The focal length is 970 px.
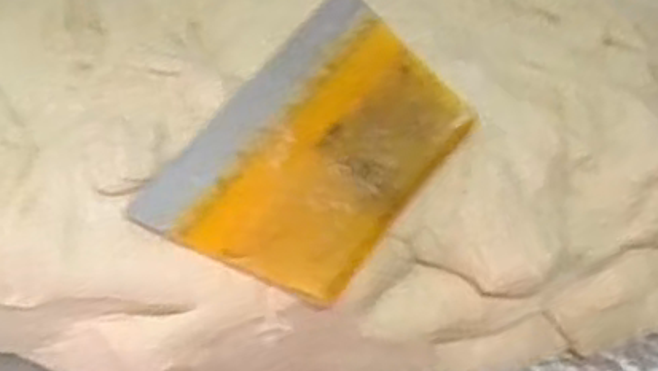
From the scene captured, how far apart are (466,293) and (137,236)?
199 mm

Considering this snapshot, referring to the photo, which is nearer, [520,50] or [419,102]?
[419,102]

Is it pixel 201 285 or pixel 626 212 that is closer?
pixel 201 285

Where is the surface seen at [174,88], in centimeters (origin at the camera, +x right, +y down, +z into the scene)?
(-9.4, -5.9, 58.7)

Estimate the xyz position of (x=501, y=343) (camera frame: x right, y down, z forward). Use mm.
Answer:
(109, 100, 620)

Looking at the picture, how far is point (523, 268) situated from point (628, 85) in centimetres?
16.1

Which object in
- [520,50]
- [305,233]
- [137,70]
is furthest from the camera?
[520,50]

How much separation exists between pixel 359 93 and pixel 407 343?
155 mm

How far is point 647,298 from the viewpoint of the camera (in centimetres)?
63.0

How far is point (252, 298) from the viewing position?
54.9 cm

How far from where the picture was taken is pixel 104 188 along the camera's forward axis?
55.4cm

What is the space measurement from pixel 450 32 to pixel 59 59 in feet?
0.844

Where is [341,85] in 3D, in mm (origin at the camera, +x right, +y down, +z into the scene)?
(7, -60, 583)

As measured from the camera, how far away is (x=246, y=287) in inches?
21.55

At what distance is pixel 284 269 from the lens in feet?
1.761

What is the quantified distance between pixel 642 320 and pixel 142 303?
319 mm

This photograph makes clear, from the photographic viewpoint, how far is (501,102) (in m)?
0.610

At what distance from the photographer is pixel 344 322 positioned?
0.573 meters

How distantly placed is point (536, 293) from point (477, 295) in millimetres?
39

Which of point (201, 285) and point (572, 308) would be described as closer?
point (201, 285)

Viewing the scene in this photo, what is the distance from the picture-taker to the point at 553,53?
672 mm

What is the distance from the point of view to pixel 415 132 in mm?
572

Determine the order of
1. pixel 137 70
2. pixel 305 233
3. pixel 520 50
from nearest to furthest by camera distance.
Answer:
pixel 305 233 → pixel 137 70 → pixel 520 50
